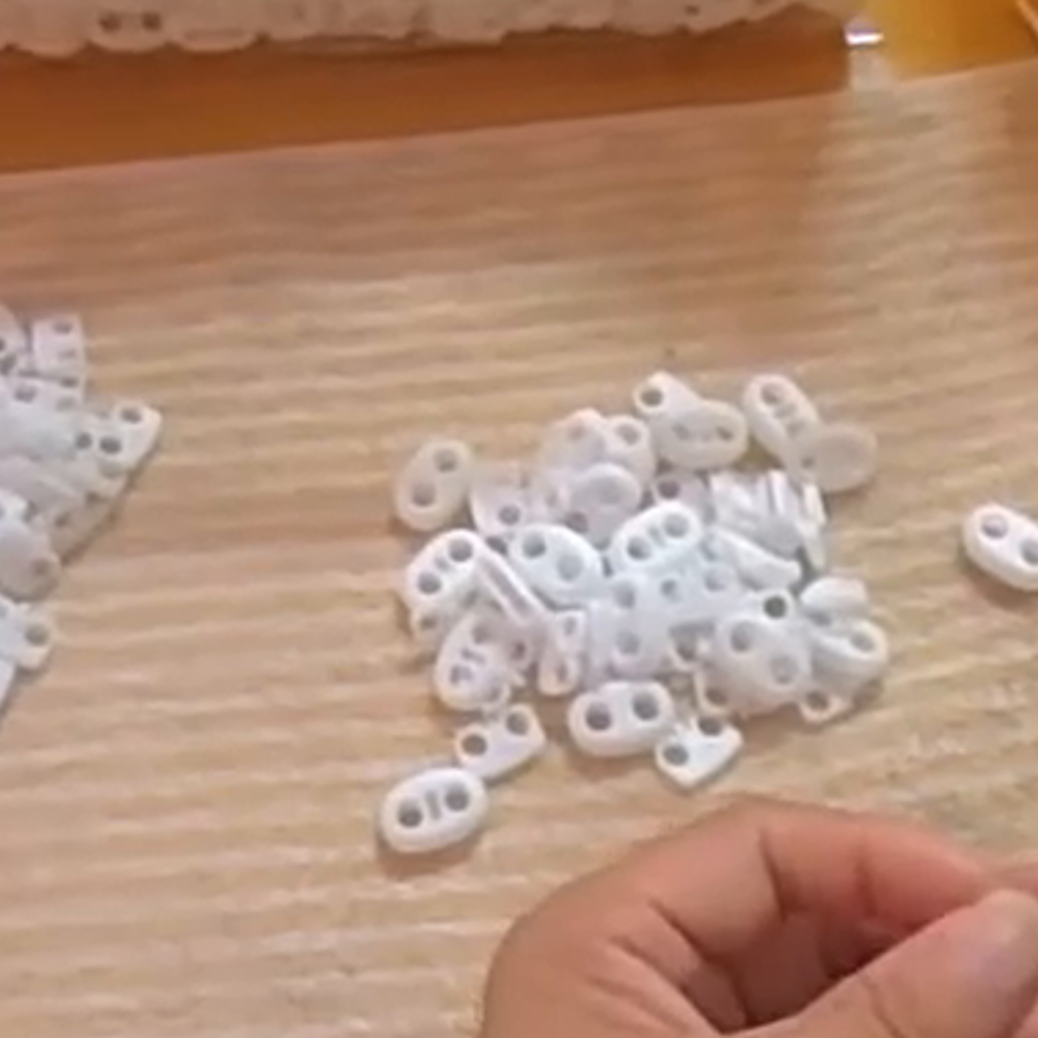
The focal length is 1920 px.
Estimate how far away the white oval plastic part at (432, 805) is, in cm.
39.4
